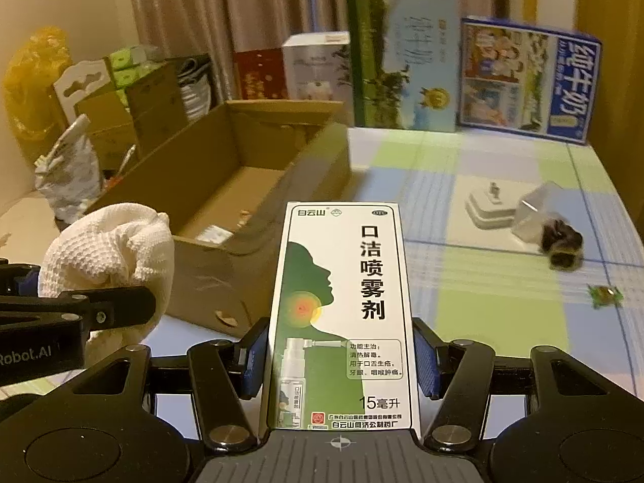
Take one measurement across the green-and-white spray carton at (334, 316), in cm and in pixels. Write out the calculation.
True size ≈ 4.8 cm
Opposite edges: (271, 316), (410, 316)
Apparent size = 410 − 271 = 139 px
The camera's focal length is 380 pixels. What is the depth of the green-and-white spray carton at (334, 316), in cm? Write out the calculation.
Depth = focal length × true size ÷ apparent size = 380 × 4.8 ÷ 139 = 13.1 cm
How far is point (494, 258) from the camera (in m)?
0.45
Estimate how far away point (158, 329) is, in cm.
39.2
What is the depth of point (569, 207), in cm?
51.2
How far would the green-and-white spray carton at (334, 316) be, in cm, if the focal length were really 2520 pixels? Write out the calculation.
Depth = focal length × true size ÷ apparent size = 2520 × 4.8 ÷ 139 = 87.0 cm
